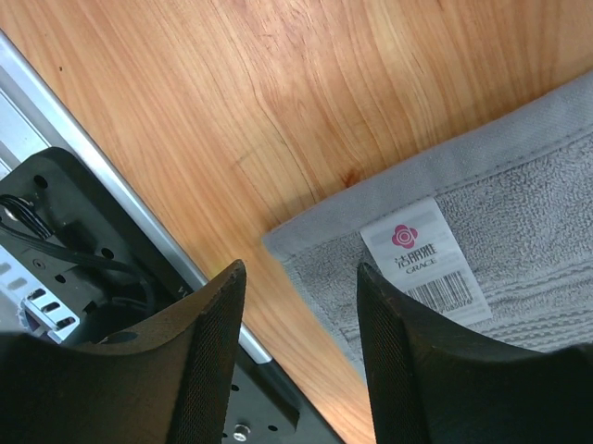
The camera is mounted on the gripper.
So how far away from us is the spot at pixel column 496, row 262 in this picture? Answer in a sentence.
It's 6 inches away.
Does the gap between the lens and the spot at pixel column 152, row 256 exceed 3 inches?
yes
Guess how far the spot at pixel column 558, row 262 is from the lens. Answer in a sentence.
The spot at pixel column 558, row 262 sits about 5 inches away.
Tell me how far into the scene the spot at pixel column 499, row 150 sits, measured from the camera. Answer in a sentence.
It's 5 inches away.
